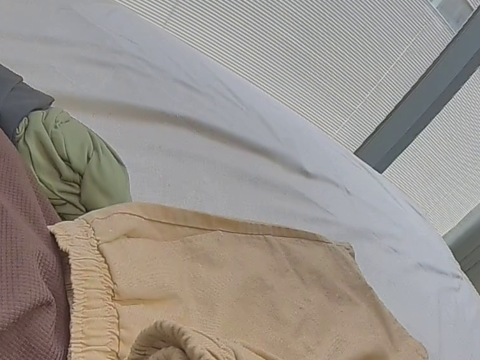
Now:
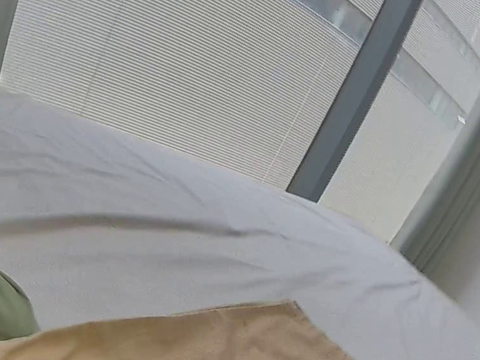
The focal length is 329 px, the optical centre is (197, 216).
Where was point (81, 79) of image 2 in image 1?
[174, 1]
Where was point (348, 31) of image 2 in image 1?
[446, 14]
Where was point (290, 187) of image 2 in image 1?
[358, 152]
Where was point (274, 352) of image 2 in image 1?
[329, 283]
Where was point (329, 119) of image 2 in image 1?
[411, 96]
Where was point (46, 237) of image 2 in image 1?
[137, 126]
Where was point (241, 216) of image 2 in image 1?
[310, 163]
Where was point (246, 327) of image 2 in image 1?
[306, 255]
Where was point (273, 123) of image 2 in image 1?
[354, 86]
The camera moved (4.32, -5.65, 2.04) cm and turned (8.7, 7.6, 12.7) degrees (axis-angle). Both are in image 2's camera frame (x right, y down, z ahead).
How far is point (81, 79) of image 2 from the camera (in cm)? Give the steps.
Match in image 1: (174, 1)
Lens distortion: too large to triangulate
Depth ≈ 109.0 cm
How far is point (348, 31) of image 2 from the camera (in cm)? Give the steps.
Match in image 1: (446, 14)
Lens distortion: too large to triangulate
Depth ≈ 126.5 cm
